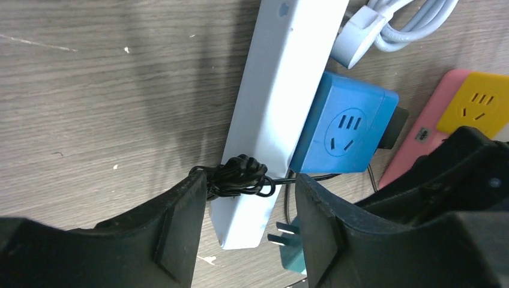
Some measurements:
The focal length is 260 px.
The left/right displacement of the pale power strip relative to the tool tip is 22 millimeters to the right.
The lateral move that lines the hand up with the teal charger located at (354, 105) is 59 millimeters to the right.
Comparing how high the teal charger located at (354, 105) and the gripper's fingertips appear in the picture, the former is higher.
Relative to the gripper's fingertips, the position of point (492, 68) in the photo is higher.
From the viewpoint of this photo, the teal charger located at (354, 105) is 146 millimeters away.
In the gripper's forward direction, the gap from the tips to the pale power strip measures 37 millimeters.
